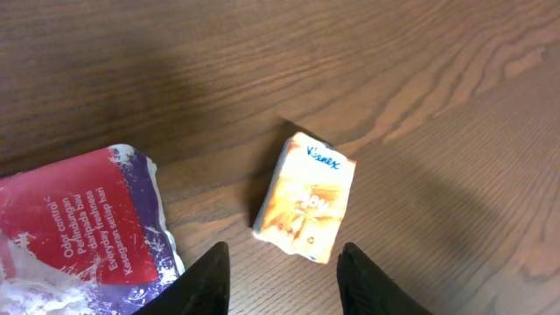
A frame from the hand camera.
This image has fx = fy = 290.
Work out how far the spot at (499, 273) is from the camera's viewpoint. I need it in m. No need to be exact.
0.27
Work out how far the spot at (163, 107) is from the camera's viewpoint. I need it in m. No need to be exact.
0.18
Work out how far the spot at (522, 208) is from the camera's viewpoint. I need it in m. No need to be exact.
0.30
